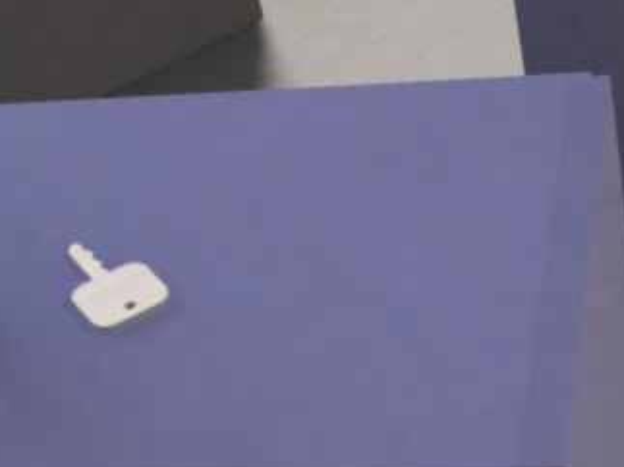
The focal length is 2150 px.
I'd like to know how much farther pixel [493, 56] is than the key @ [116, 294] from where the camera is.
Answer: 84.8 in
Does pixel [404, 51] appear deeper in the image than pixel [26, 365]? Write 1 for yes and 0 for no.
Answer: 1
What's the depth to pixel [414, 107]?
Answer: 29.0 in
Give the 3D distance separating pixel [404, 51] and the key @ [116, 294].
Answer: 87.7 in
